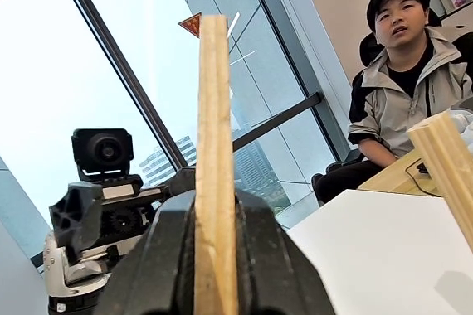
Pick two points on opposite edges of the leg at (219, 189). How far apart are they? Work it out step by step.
Real size ≈ 1.2 cm
Endpoints: (196, 190), (234, 189)
Apparent size = √((234 − 196)² + (190 − 189)²) = 38 px
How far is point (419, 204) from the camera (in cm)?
48.8
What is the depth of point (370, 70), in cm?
101.8
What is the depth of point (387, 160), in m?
1.019
